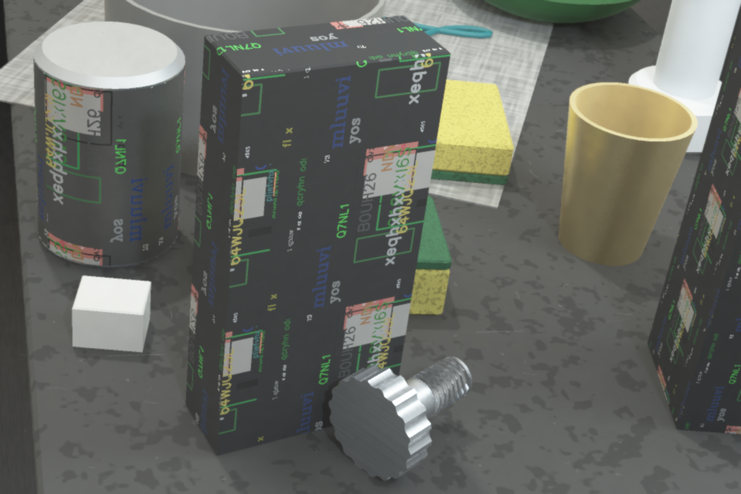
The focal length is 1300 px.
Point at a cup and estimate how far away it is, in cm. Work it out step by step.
Location: (619, 168)
Edges: (572, 253), (644, 87)
Size in the image = √((644 − 572)² + (253 − 87)²) = 181 px
Real size ≈ 10.3 cm
Depth = focal length × real size / size in the image = 1300 × 10.3 / 181 = 74.0 cm
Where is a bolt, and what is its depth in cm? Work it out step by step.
Location: (394, 414)
Edges: (341, 445), (468, 371)
Size in the image = √((468 − 341)² + (445 − 371)²) = 147 px
Real size ≈ 6.6 cm
Depth = focal length × real size / size in the image = 1300 × 6.6 / 147 = 58.4 cm
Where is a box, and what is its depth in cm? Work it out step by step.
Location: (306, 218)
Edges: (195, 229), (420, 241)
Size in the image = √((420 − 195)² + (241 − 229)²) = 225 px
Real size ≈ 9.5 cm
Depth = focal length × real size / size in the image = 1300 × 9.5 / 225 = 54.9 cm
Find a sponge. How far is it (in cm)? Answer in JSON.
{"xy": [472, 135], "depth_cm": 79.0}
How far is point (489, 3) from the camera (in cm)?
102.7
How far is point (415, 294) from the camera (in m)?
0.66
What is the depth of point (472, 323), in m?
0.67
